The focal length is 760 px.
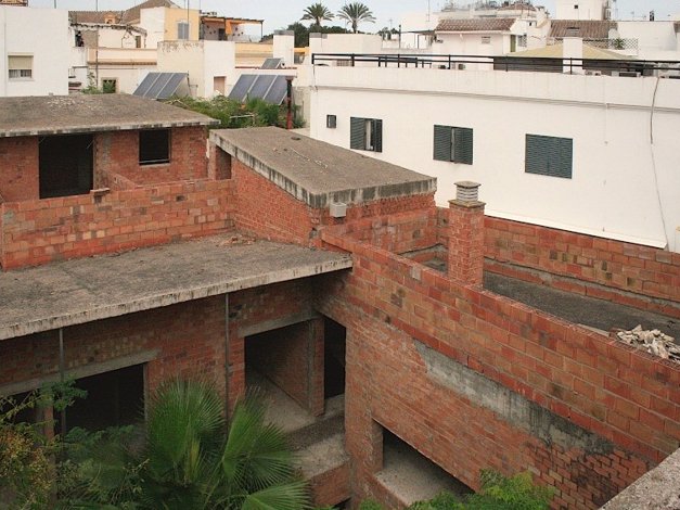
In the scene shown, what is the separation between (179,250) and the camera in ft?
42.1

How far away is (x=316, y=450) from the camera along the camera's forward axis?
40.3 ft

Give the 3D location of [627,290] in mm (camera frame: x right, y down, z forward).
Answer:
(4495, 551, 11939)

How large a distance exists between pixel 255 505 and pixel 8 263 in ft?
18.5

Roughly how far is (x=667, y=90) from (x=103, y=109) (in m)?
12.7

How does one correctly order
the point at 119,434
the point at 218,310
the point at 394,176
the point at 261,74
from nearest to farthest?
the point at 119,434, the point at 218,310, the point at 394,176, the point at 261,74

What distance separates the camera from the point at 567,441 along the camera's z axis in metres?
8.24

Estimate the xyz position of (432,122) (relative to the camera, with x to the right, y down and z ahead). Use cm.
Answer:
(238, -344, 1974)

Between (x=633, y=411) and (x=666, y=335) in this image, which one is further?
(x=666, y=335)

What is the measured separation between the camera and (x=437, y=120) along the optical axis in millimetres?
19599

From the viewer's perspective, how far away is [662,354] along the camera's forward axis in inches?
370

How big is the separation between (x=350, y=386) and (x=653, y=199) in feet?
26.1

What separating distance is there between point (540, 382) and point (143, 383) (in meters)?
6.28

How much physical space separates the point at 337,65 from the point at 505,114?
780 cm

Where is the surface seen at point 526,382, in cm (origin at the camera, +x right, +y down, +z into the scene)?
(211, 144, 863)

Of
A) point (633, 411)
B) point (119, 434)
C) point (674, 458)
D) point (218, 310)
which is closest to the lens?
point (674, 458)

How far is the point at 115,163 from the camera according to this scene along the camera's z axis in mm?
17754

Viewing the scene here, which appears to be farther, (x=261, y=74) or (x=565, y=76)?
(x=261, y=74)

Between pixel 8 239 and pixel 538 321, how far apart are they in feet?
25.9

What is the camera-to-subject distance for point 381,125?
21221 millimetres

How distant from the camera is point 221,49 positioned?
128 feet

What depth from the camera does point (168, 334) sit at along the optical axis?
11424 mm

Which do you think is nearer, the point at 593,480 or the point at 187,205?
the point at 593,480
